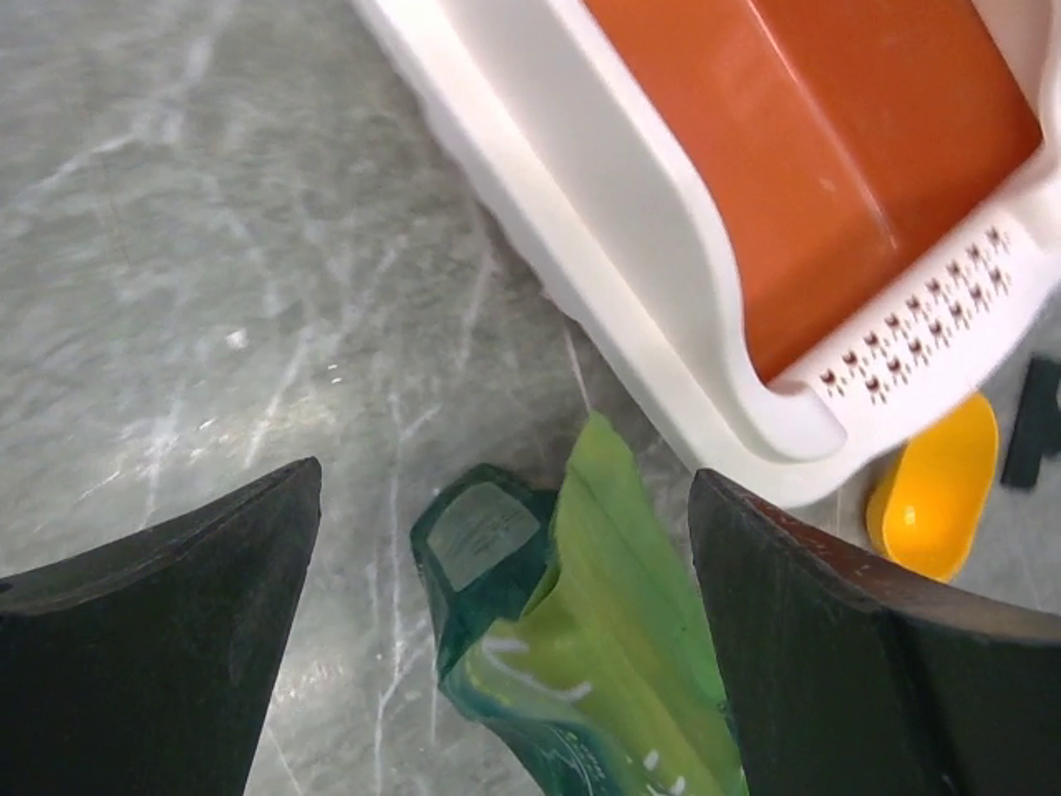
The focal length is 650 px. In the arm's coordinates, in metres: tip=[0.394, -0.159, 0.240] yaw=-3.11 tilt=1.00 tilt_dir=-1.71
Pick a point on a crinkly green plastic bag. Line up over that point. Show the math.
Crinkly green plastic bag: at (572, 637)
Going straight down, the gripper lands at: (421, 470)
Error right in the picture ≈ 0.025 m
Error up in the picture ≈ -0.043 m
Picture right, in the arm's axes = (cos(yaw), sin(yaw)) = (cos(-3.11), sin(-3.11)) = (-1.000, -0.032)
Picture up, in the arm's axes = (-sin(yaw), cos(yaw)) = (0.032, -1.000)
Move = error right * picture right + error up * picture up = 0.025 * (-1.000, -0.032) + (-0.043) * (0.032, -1.000) = (-0.026, 0.042) m
New position = tip + move = (0.394, -0.159) + (-0.026, 0.042) = (0.368, -0.117) m
Distance to move = sqrt((-0.026)^2 + 0.042^2) = 0.049 m
Lined up before the move (within 0.02 m)? 0.049 >= 0.02, so no
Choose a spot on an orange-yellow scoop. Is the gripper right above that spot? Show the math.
Orange-yellow scoop: at (925, 506)
Going straight down, the gripper lands at: (421, 470)
Error right in the picture ≈ 0.320 m
Error up in the picture ≈ -0.021 m
Picture right, in the arm's axes = (cos(yaw), sin(yaw)) = (cos(-3.11), sin(-3.11)) = (-1.000, -0.032)
Picture up, in the arm's axes = (-sin(yaw), cos(yaw)) = (0.032, -1.000)
Move = error right * picture right + error up * picture up = 0.320 * (-1.000, -0.032) + (-0.021) * (0.032, -1.000) = (-0.321, 0.011) m
New position = tip + move = (0.394, -0.159) + (-0.321, 0.011) = (0.073, -0.148) m
Distance to move = sqrt((-0.321)^2 + 0.011^2) = 0.321 m
Lined up (within 0.02 m)? 0.321 >= 0.02, so no
